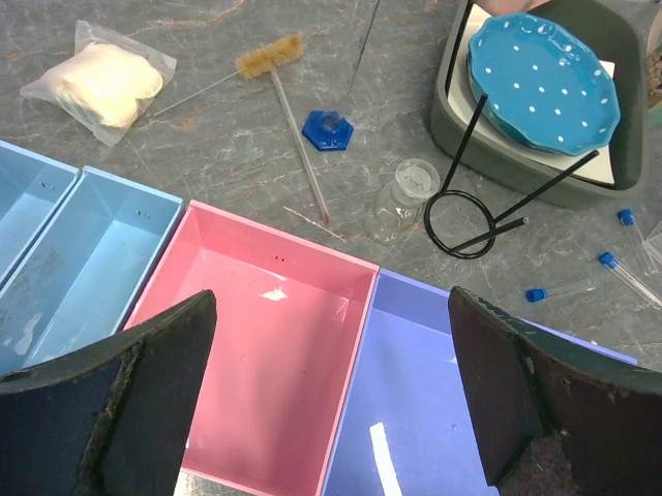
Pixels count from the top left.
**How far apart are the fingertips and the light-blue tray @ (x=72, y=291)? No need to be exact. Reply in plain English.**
roughly 11in

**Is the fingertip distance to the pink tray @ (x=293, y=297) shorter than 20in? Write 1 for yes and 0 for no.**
1

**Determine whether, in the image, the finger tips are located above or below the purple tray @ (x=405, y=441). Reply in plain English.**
The finger tips appear above the purple tray @ (x=405, y=441) in the image.

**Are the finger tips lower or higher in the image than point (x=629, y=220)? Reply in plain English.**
In the image, the finger tips appear lower than point (x=629, y=220).

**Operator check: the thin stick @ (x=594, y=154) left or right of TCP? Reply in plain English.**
right

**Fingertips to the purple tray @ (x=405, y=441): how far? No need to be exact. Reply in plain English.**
Around 9in to the purple tray @ (x=405, y=441).

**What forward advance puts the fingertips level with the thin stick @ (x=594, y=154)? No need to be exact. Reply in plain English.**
8in along the approach axis.

